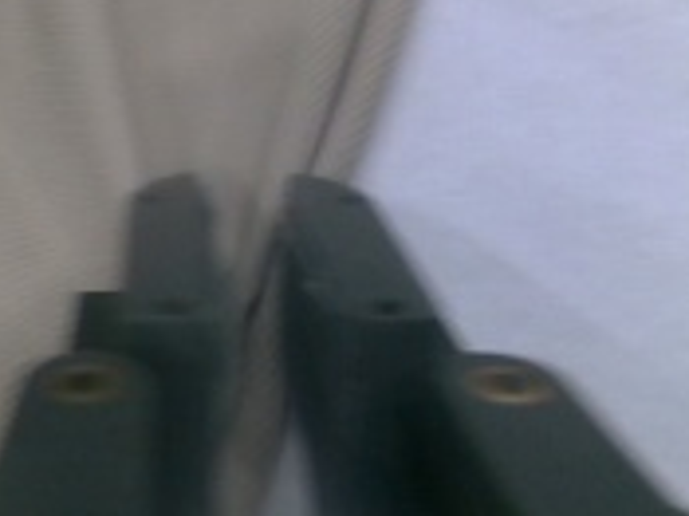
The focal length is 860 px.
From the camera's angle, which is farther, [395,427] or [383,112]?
[383,112]

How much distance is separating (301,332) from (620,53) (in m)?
0.07

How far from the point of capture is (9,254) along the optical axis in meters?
0.10

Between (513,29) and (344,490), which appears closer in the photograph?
(344,490)

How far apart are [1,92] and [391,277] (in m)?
0.06

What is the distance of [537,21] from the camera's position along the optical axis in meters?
0.13

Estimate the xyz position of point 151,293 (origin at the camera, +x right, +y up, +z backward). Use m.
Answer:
(-0.018, -0.003, -0.078)

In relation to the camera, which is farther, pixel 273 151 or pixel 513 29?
pixel 513 29

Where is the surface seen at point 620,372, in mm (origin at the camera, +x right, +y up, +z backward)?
(34, -14, -119)

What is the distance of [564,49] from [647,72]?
12 mm

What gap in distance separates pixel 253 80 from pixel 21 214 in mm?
34

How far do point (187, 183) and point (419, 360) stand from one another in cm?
3.6

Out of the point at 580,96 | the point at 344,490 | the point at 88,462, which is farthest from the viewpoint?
the point at 580,96

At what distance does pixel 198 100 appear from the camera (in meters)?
0.11

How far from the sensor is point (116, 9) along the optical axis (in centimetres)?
11.1

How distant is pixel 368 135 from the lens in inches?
4.17

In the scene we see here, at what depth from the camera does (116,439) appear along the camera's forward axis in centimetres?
6.1

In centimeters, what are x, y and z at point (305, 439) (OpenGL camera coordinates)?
(-0.4, -1.8, -8.6)

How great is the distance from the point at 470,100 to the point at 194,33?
0.137 feet

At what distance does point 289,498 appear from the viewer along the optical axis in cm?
9.2

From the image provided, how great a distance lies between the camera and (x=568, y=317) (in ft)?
0.40

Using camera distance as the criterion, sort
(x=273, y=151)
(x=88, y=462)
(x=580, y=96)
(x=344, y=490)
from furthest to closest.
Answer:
1. (x=580, y=96)
2. (x=273, y=151)
3. (x=344, y=490)
4. (x=88, y=462)

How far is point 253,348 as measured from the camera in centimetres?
9.5
